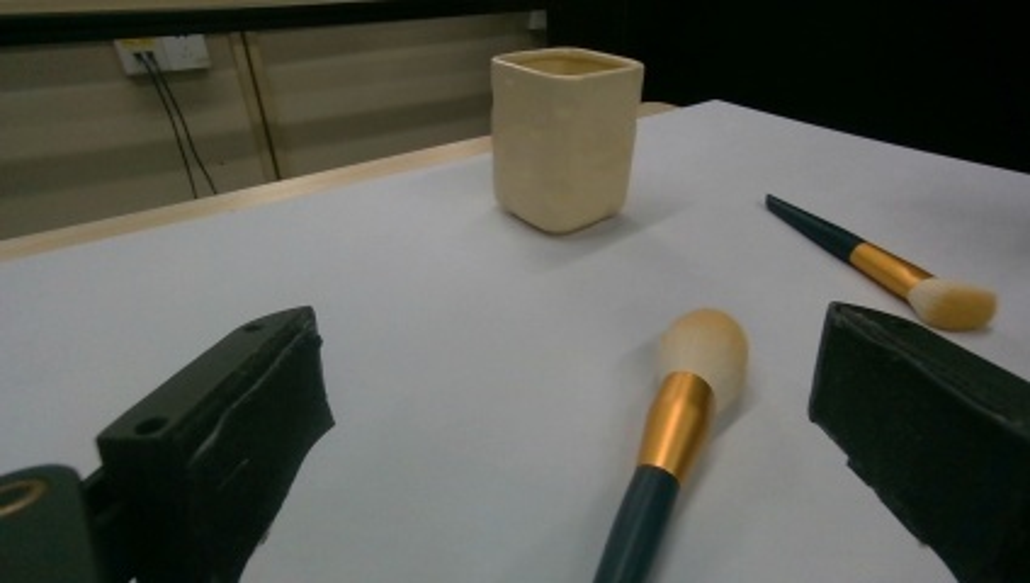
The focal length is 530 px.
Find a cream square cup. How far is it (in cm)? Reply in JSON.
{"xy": [567, 91], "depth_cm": 30.9}
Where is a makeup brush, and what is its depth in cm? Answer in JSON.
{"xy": [953, 304], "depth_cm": 28.0}
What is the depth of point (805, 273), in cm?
33.5
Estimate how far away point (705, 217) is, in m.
0.400
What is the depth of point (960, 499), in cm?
6.6
